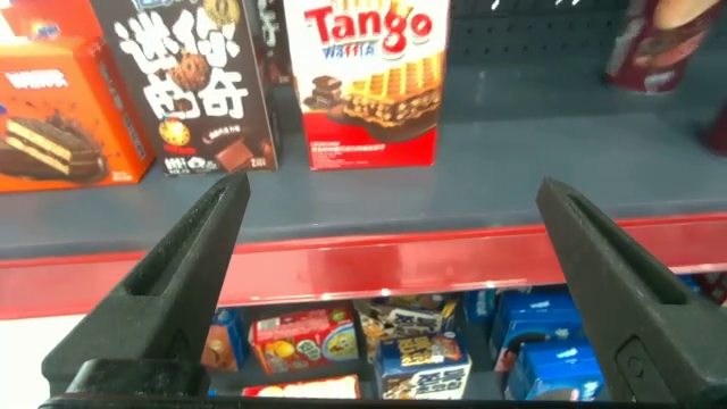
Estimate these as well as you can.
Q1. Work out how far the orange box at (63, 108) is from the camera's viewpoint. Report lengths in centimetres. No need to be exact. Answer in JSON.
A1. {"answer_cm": 25}

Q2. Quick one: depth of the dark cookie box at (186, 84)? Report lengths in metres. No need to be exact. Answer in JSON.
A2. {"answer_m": 0.24}

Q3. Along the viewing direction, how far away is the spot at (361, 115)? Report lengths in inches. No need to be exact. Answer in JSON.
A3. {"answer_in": 10}

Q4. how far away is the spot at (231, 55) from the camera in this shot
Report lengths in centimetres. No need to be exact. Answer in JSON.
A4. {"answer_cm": 23}

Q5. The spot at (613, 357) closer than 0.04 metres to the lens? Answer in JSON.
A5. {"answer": false}

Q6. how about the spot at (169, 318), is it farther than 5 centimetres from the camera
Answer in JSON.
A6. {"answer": true}

